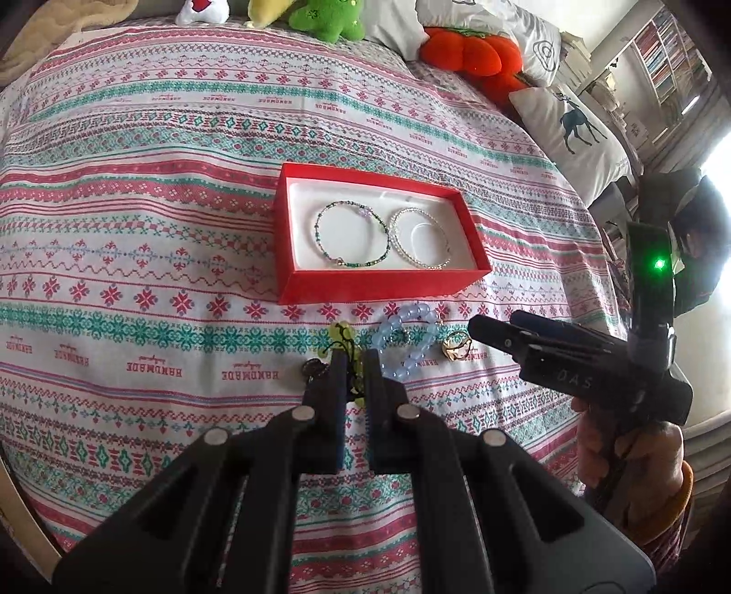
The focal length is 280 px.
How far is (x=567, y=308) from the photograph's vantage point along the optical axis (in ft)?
1.197

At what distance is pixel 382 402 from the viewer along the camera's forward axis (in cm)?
8.1

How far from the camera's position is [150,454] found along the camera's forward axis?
0.121 m

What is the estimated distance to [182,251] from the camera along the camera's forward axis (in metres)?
0.177

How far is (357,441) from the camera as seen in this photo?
18.3 centimetres

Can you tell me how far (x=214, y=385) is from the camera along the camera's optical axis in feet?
0.553

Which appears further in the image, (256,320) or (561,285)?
(561,285)

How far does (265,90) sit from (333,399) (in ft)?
1.184

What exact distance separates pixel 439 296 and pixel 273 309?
0.160m

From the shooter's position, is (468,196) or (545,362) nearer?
(545,362)

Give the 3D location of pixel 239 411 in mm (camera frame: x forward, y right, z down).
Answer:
(165, -76, 82)

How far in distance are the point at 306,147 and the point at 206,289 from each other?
17.3 centimetres

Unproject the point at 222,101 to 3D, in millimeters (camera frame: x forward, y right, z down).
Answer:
(256, -157, -224)

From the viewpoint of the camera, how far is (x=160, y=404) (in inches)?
5.48

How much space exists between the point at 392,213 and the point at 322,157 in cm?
9.6

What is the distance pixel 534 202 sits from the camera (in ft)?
1.389

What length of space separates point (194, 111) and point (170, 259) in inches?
6.92

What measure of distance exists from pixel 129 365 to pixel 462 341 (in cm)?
28.8

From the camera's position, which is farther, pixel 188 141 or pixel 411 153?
pixel 411 153

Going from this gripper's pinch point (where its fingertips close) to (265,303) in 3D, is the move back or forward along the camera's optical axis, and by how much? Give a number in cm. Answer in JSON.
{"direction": "forward", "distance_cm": 7.3}

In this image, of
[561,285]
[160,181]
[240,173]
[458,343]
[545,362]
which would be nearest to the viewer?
[545,362]

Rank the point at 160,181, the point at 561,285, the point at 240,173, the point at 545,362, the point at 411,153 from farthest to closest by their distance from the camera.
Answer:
the point at 561,285, the point at 411,153, the point at 240,173, the point at 160,181, the point at 545,362

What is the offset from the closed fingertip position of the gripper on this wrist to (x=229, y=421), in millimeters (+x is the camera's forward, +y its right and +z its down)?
(27, -82, 53)

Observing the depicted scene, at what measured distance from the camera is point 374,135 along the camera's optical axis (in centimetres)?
32.1

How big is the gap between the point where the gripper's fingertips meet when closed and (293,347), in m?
0.081

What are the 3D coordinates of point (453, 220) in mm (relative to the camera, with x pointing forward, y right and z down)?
(264, 101, -69)

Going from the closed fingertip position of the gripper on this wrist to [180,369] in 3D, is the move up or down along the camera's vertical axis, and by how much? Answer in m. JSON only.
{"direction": "down", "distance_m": 0.021}
